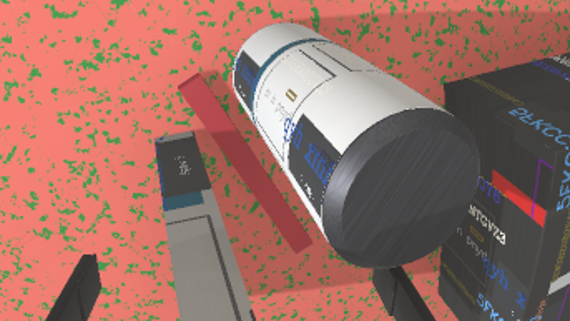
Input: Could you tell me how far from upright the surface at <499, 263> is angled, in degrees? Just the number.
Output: 0
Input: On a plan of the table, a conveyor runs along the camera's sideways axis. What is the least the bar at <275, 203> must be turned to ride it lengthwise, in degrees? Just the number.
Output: 61
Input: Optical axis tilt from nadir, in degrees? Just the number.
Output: 31
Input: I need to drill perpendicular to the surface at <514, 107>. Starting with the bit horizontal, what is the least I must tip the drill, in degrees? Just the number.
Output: 0
